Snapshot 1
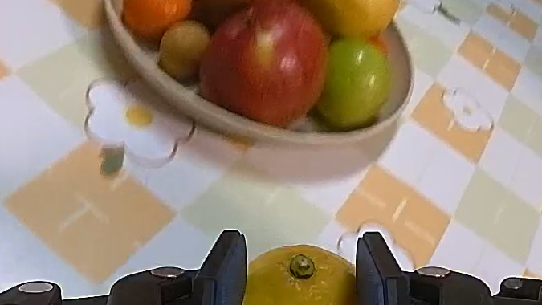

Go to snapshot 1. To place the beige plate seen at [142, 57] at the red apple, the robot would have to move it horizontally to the right in the image.
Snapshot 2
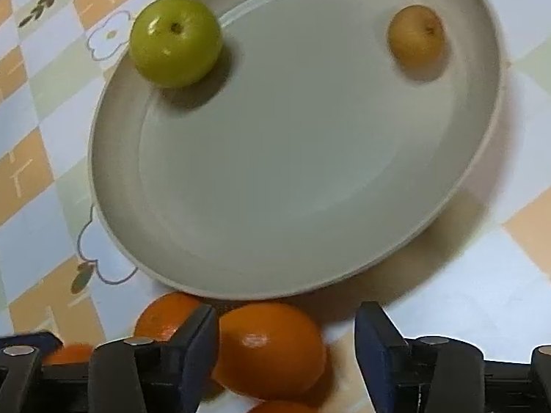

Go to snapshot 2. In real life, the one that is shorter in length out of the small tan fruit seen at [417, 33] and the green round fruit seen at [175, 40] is the small tan fruit.
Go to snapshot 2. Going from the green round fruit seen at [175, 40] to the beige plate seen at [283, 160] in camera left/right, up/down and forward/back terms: 5 cm to the right, 6 cm down and 1 cm back.
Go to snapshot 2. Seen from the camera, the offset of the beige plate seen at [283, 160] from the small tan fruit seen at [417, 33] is 6 cm to the left, 5 cm down and 2 cm forward.
